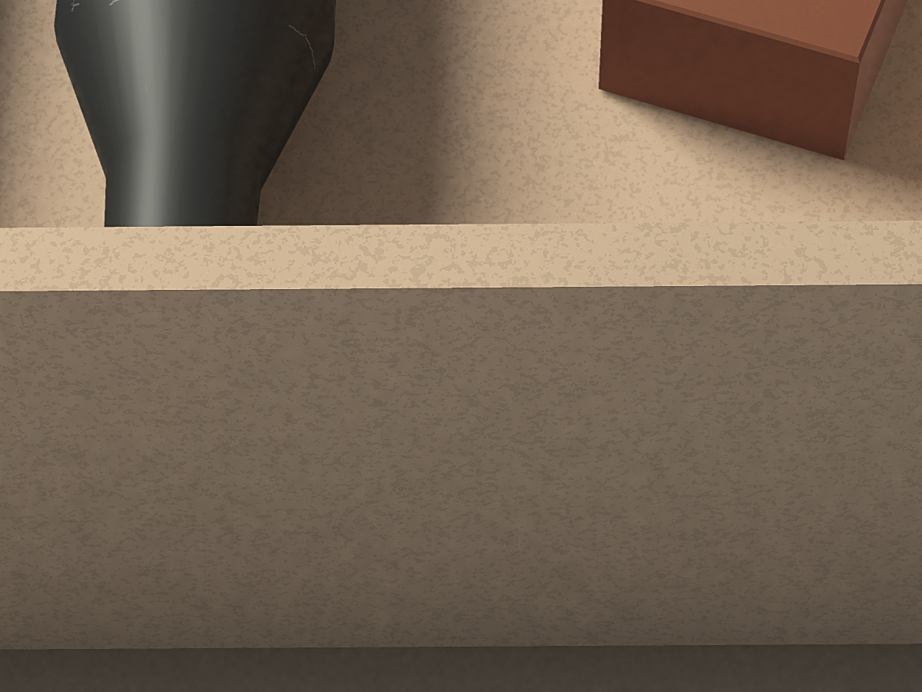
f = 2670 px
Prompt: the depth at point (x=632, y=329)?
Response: 0.437m

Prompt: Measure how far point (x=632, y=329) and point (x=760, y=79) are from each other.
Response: 0.156m

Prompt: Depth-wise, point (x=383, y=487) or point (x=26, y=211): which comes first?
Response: point (x=383, y=487)

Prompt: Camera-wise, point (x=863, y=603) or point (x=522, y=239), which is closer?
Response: point (x=522, y=239)

